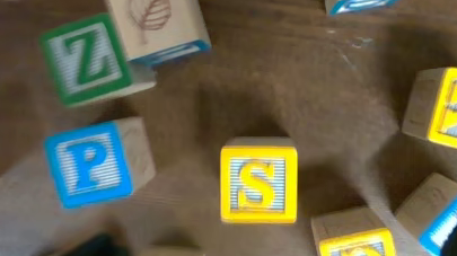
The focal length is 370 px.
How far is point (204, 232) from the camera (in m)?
0.18
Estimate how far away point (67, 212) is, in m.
0.18
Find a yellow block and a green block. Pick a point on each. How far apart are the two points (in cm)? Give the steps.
Yellow block: pixel (260, 160), depth ~ 14.8 cm
Green block: pixel (94, 76), depth ~ 14.8 cm
Gap in the image plane ~ 7.5 cm
Depth gap = 14.8 - 14.8 = 0.0 cm
Distance = sqrt(gap in the image plane**2 + depth gap**2) = sqrt(7.5**2 + 0.0**2) = 7.5 cm
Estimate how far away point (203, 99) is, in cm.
18.0
